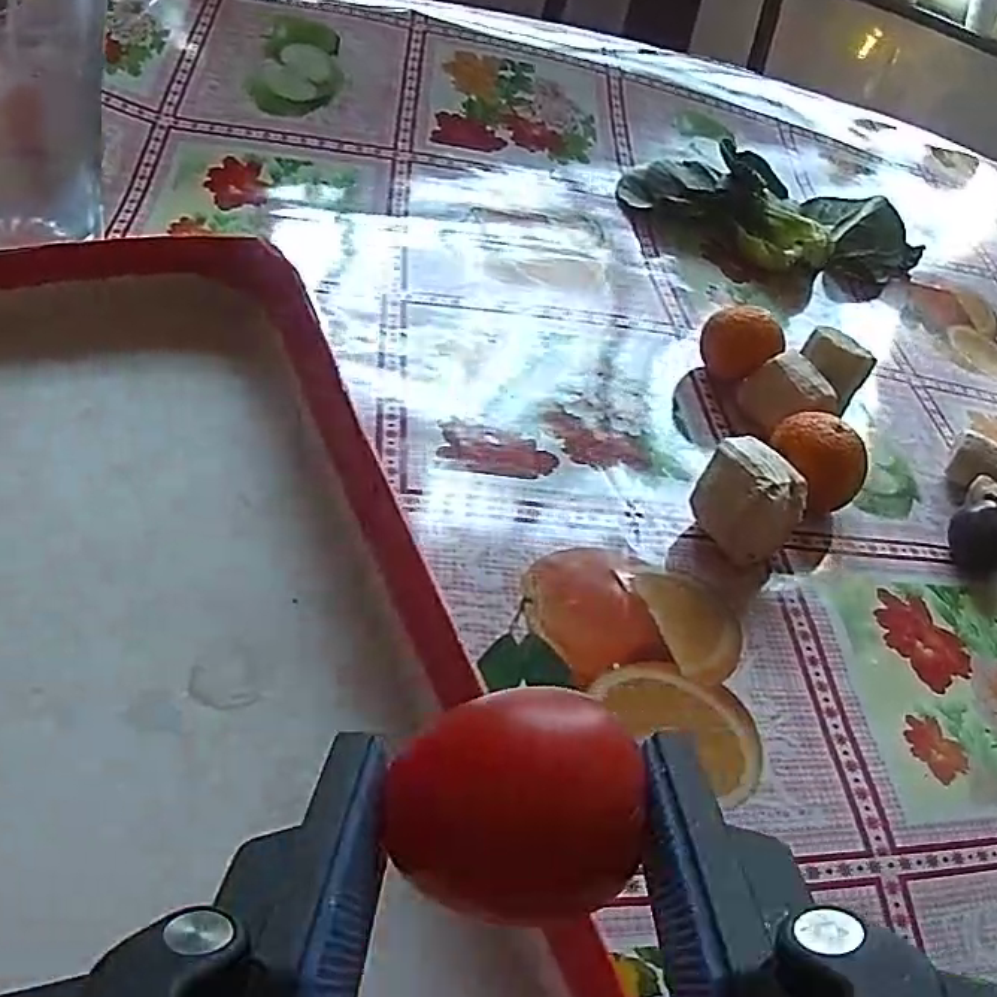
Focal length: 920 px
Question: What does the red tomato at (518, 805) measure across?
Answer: 3.2 cm

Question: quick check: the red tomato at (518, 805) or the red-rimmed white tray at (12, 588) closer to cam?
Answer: the red tomato

